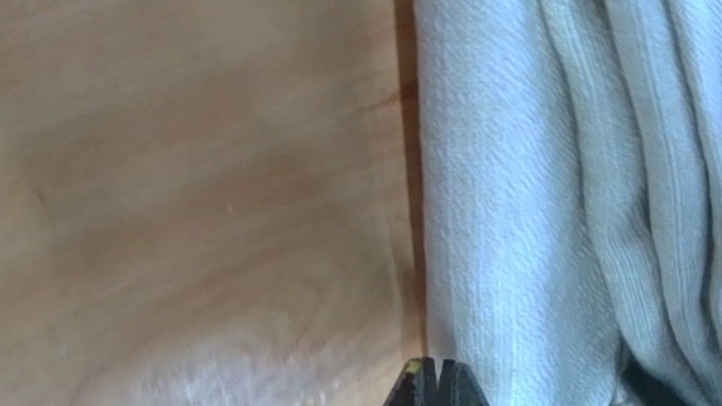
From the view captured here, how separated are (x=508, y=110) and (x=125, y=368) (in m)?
0.071

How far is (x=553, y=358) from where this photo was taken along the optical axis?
16.4 cm

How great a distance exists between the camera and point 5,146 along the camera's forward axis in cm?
9.8

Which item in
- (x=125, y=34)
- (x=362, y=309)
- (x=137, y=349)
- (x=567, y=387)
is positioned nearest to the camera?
(x=125, y=34)

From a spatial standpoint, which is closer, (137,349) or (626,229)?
(137,349)

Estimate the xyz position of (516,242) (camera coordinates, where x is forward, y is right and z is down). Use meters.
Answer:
(0.145, 0.028, 0.007)

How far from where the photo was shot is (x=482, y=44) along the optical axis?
0.125 metres

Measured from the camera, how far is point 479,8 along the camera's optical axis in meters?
0.122

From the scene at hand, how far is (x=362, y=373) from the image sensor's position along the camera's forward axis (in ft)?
0.506

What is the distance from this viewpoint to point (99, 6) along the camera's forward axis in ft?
0.321

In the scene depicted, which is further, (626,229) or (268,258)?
(626,229)

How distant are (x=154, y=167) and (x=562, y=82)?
6.9 centimetres

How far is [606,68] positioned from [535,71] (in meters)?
0.014

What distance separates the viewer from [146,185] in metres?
0.111

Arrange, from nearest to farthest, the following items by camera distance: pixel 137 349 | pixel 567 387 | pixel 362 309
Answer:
pixel 137 349
pixel 362 309
pixel 567 387

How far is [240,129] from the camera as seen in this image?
4.54 inches

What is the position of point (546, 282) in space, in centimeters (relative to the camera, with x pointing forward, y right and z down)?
(15.4, 3.6, 1.5)

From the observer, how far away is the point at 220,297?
4.97 inches

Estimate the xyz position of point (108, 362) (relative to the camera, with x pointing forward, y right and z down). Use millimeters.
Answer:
(119, -36, 23)

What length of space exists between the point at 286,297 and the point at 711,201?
85mm

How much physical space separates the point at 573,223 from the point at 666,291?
1.15 inches

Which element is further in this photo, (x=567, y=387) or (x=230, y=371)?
(x=567, y=387)
